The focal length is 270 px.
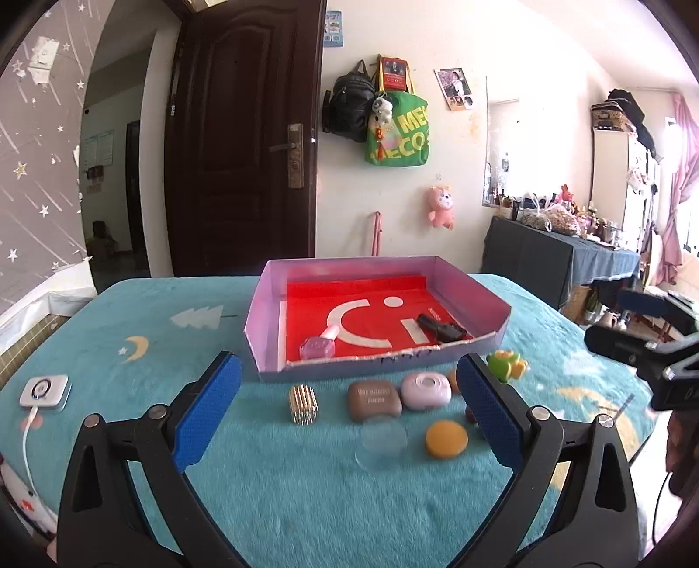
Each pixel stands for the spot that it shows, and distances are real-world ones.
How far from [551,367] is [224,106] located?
1349 mm

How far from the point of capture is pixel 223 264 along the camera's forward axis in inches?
46.94

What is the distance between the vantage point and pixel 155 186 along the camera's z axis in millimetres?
1127

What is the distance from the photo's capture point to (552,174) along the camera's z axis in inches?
57.76

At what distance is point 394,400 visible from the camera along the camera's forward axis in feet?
0.75

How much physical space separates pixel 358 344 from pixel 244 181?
37.54 inches

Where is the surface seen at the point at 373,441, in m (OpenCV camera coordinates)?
(0.023, 0.140, 0.200)

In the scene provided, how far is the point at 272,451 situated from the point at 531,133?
210.5cm

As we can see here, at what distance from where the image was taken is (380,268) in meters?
0.47

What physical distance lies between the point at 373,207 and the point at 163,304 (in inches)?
46.00

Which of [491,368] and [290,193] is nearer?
[491,368]

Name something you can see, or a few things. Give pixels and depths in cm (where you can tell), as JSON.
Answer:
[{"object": "ribbed gold cylinder", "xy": [304, 404], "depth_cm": 21.6}, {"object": "shallow cardboard tray", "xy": [271, 306]}, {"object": "brown rounded case", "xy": [375, 400], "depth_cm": 22.9}, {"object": "pink nail polish bottle", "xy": [321, 343], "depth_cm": 30.1}, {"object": "small black gadget", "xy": [441, 329], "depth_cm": 33.6}, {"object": "lilac rounded case", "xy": [425, 391], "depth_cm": 23.2}]

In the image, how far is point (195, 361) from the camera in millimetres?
283

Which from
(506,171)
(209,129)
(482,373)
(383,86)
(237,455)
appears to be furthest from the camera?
(506,171)

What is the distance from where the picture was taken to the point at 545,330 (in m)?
0.36

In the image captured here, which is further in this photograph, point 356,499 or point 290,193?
point 290,193

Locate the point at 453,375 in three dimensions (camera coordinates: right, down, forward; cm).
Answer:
(11.4, 10.4, 25.9)

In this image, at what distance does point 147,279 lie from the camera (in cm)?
50.4
